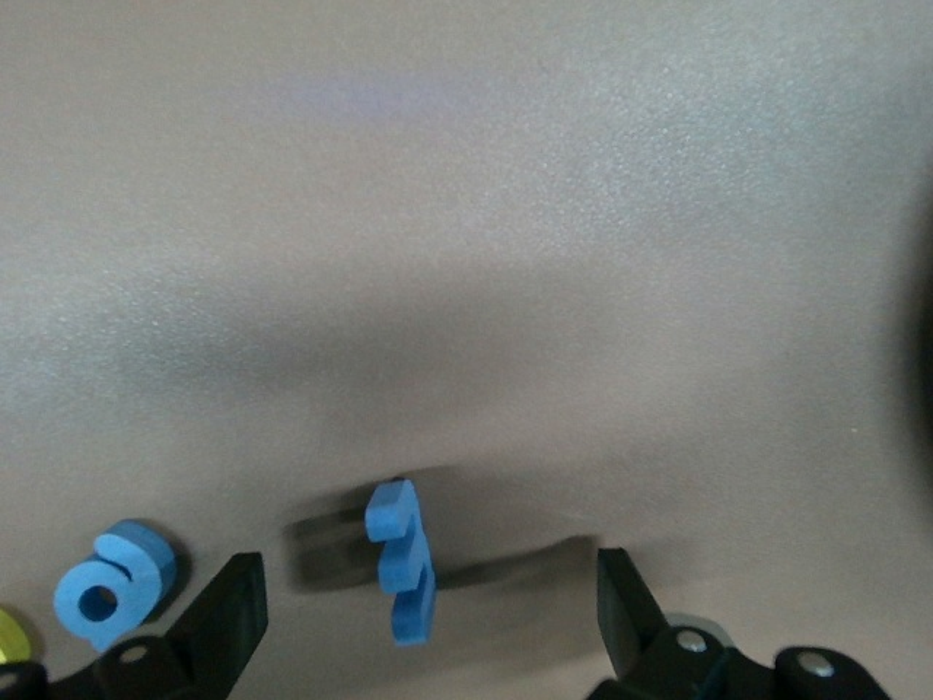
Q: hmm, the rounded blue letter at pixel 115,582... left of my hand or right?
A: Left, that's it.
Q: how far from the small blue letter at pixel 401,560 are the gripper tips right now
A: 3.4cm in a straight line.
